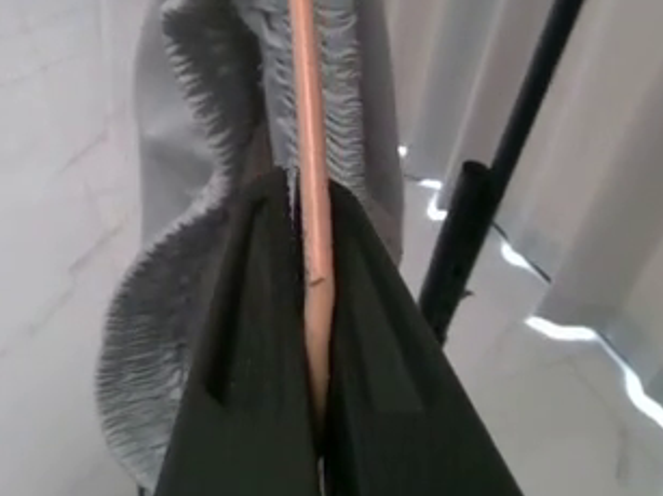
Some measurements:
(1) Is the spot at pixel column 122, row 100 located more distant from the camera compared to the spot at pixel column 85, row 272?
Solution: yes
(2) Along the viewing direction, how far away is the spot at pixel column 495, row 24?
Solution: 1.52 meters
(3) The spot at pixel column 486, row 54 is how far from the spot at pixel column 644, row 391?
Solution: 0.75 meters
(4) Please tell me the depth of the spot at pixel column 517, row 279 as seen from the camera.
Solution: 1.67 meters
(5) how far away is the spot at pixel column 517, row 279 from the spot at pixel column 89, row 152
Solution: 1.10 meters
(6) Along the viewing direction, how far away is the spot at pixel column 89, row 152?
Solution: 1.75 meters
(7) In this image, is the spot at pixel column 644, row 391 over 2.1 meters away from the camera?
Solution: no
